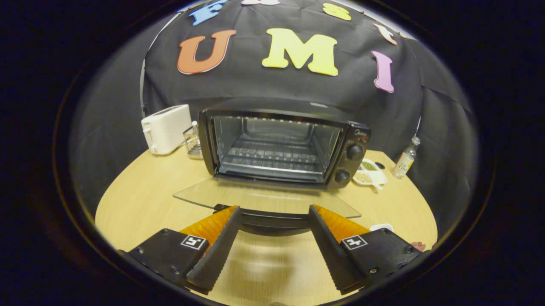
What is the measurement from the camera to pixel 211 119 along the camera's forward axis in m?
0.232

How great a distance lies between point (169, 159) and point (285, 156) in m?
0.405

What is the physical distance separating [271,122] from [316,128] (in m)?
0.149

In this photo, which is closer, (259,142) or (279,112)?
(279,112)

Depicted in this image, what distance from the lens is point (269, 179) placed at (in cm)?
30.0

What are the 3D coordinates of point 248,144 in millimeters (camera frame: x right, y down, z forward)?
(-84, -37, 400)

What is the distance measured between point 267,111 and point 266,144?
0.208 meters

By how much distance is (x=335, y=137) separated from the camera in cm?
25.5

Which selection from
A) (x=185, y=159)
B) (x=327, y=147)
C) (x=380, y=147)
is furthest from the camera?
(x=380, y=147)

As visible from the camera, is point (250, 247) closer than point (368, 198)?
Yes

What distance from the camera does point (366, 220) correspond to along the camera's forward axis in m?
0.227

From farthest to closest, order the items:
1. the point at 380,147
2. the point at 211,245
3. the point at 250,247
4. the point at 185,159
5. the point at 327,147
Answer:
the point at 380,147, the point at 185,159, the point at 327,147, the point at 250,247, the point at 211,245

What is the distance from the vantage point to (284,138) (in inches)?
18.33

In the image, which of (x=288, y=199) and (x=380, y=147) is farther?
(x=380, y=147)

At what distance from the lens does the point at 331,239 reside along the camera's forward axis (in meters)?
0.074

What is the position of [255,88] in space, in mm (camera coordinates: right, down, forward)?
(-92, -341, 535)

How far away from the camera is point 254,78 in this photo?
1.678 feet

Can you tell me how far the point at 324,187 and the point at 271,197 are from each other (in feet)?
0.410

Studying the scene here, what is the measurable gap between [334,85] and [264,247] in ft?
2.341

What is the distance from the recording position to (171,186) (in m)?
0.269

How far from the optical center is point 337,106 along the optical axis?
0.573 m

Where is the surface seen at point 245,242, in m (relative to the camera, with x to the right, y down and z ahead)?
(-0.053, 0.170, 0.182)

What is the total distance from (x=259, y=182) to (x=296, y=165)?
106 mm
